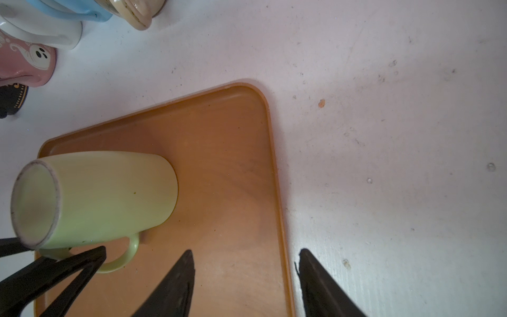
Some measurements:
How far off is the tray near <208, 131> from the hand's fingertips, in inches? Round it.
Something like 6 inches.
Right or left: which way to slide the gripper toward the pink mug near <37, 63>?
Hmm, left.
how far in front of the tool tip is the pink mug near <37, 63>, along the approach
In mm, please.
261 millimetres more.
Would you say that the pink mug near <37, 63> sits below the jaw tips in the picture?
No.
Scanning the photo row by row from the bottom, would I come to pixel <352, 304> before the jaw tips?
Yes.
